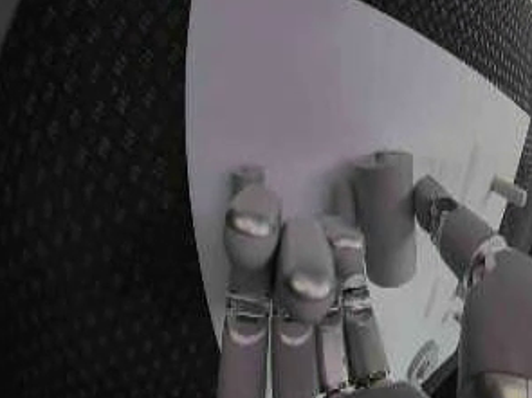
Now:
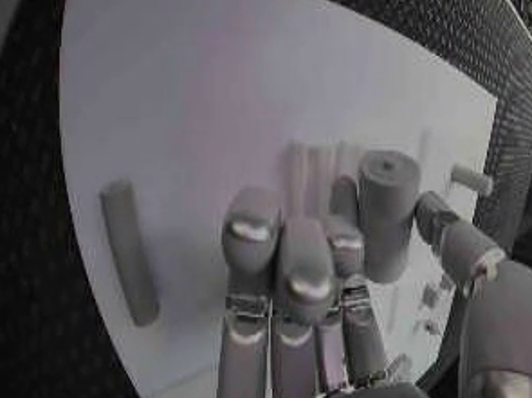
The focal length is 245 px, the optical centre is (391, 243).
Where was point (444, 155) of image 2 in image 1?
[484, 166]
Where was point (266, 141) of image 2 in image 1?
[360, 145]
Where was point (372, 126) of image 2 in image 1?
[436, 140]
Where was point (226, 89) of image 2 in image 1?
[336, 97]
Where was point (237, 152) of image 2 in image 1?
[338, 151]
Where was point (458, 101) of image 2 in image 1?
[499, 120]
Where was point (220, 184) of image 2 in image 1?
[322, 177]
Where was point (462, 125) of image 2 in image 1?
[500, 140]
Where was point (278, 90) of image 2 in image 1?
[374, 104]
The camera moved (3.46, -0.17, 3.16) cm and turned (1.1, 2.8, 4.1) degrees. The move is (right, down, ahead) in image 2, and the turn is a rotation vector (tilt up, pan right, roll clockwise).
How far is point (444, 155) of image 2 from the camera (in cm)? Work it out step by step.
Same point in image 1: (484, 166)
Lens distortion: too large to triangulate
Depth ≈ 23.2 cm
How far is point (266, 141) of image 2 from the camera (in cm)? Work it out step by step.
Same point in image 1: (360, 145)
Lens distortion: too large to triangulate
Depth ≈ 10.9 cm
